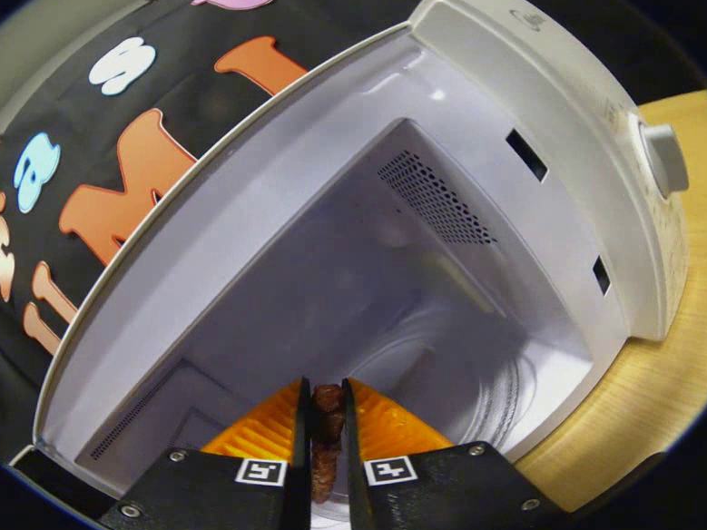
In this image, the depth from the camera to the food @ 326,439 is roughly 4.3 inches.
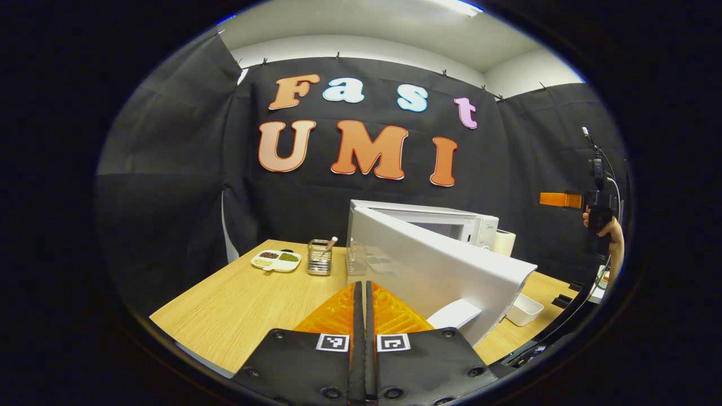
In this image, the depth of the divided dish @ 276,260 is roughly 21.9 inches.
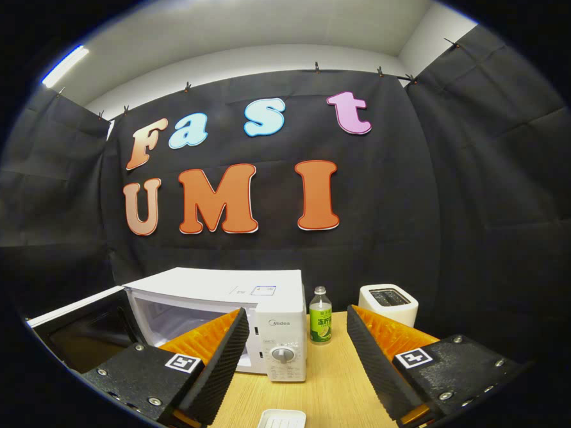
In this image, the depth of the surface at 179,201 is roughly 34.1 inches.
